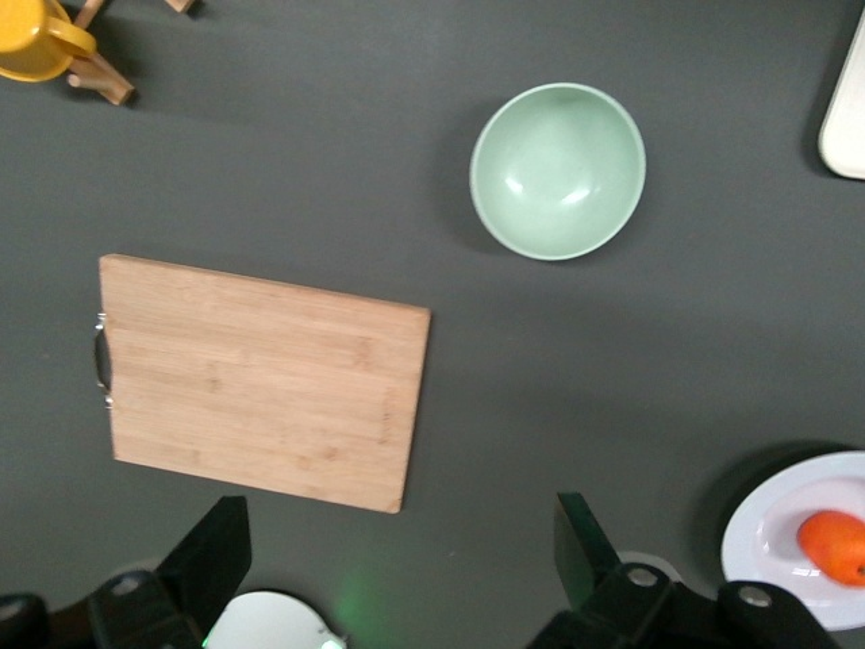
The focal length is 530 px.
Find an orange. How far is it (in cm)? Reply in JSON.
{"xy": [830, 537], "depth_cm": 51.7}
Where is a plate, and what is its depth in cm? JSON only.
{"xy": [761, 550], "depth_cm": 54.8}
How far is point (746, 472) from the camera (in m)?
0.540
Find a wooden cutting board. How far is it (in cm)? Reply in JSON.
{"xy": [262, 384], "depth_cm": 54.4}
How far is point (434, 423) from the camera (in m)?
0.554
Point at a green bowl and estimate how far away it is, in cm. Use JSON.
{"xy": [557, 179], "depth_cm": 45.5}
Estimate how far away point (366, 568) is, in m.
0.627
